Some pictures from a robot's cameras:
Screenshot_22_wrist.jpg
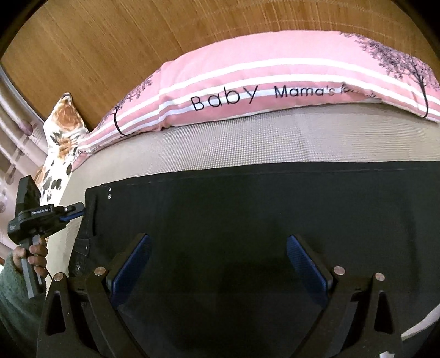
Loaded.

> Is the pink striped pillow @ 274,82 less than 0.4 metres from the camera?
yes
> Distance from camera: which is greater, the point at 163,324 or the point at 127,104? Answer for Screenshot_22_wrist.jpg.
the point at 127,104
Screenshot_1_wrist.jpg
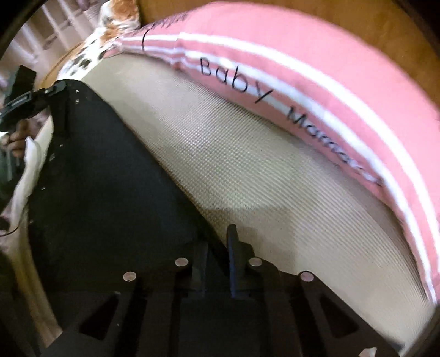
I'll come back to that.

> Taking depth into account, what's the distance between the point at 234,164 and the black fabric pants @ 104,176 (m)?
0.149 metres
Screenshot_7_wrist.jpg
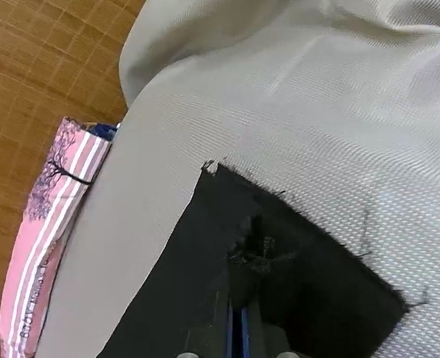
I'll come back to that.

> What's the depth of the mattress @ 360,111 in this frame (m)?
0.249 metres
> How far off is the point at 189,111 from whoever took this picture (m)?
0.355 metres
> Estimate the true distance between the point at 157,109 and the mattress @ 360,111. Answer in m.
0.286 metres
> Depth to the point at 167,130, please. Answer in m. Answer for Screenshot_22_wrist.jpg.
0.289 metres
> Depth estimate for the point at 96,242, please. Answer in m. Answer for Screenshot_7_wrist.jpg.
0.424 metres
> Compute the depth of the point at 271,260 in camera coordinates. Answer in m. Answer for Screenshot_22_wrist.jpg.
0.133 metres
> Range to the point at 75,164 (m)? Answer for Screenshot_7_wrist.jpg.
0.490 metres
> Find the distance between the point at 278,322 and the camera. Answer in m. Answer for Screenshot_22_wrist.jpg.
0.101 metres
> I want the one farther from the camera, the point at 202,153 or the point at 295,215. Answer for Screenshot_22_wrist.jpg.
the point at 202,153
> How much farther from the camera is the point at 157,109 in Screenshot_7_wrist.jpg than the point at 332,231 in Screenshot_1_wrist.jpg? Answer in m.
0.308 metres
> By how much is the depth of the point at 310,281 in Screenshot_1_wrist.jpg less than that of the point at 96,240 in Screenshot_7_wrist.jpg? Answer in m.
0.364 metres
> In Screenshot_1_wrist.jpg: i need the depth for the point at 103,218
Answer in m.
0.153 metres
